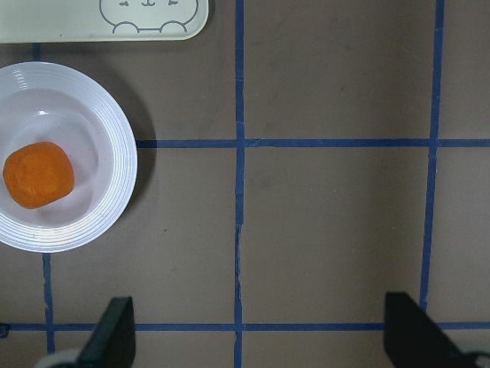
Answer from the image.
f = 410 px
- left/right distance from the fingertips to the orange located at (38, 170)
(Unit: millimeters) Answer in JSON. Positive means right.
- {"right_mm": -211}
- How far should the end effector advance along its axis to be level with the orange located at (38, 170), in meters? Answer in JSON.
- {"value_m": 0.276}
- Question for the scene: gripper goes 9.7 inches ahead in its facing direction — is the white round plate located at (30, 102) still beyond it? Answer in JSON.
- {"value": true}
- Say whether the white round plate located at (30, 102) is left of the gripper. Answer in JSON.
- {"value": true}
